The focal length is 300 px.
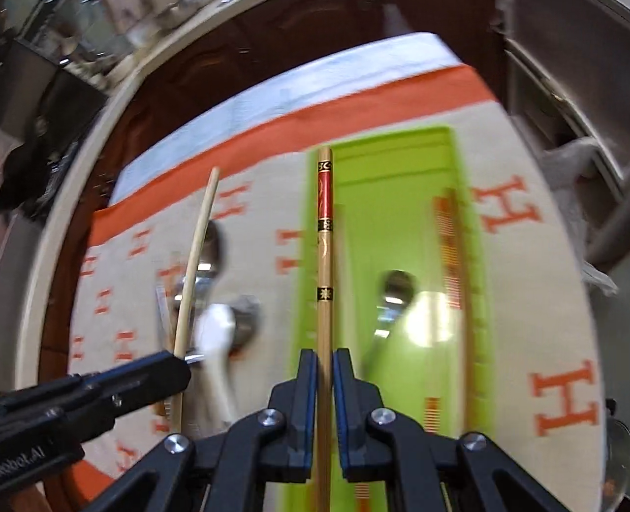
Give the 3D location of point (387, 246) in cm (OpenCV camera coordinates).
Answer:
(5.4, -0.8, 22.2)

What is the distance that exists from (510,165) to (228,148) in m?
0.325

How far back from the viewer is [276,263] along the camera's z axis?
259mm

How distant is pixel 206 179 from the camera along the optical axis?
1.179 ft

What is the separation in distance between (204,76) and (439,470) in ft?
3.234

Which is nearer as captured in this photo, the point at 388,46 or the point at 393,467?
the point at 393,467

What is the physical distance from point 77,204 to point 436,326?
689 millimetres

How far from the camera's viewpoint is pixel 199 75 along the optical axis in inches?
29.24

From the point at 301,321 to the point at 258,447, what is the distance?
122 millimetres

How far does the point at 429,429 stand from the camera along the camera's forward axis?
15.5 centimetres

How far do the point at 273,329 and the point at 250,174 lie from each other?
178 millimetres

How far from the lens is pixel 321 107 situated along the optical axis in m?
0.329

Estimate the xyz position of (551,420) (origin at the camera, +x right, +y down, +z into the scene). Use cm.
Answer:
(14.5, 9.7, 12.1)

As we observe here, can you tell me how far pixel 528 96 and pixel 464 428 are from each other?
95.1 cm

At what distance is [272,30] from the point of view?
2.113 ft

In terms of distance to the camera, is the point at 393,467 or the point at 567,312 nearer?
the point at 393,467

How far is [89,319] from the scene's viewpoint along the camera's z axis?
374 millimetres

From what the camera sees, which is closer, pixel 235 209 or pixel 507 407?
pixel 507 407

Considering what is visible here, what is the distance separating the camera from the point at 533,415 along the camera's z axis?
130mm

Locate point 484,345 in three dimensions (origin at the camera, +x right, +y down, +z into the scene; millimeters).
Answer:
(89, 46, 136)

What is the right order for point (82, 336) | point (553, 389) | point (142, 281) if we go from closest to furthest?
point (553, 389) < point (142, 281) < point (82, 336)

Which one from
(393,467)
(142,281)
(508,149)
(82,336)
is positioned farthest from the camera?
(82,336)

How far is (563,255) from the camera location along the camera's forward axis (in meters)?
0.156
